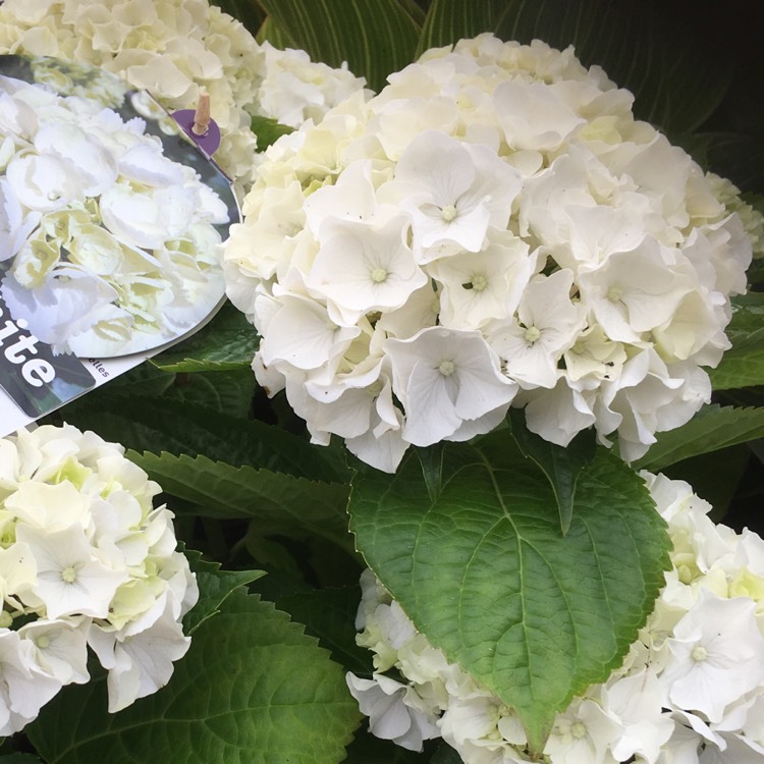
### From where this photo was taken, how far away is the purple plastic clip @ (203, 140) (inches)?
Depth: 20.1 inches.

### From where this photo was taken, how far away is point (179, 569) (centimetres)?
Looks like 40.6 centimetres.

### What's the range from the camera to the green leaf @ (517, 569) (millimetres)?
It's about 412 millimetres away.

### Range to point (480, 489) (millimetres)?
438 millimetres from the camera.

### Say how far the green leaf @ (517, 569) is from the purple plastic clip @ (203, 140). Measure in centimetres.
Roughly 21.0 centimetres.

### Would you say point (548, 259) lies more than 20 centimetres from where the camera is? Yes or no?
yes

